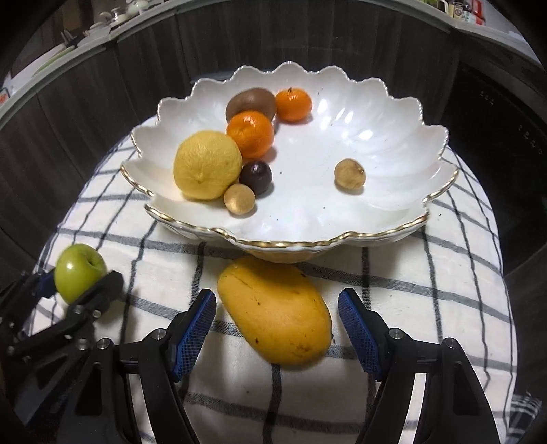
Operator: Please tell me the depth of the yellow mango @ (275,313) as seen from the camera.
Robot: Roughly 9.7 centimetres.
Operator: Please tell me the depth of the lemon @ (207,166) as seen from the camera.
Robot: Roughly 13.2 centimetres.
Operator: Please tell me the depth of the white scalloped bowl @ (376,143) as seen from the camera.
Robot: Roughly 19.9 centimetres.
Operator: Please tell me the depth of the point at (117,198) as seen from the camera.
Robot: Roughly 19.0 centimetres.
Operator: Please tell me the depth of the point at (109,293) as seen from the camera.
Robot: Roughly 10.5 centimetres.
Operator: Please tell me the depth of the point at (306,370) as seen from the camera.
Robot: Roughly 10.8 centimetres.
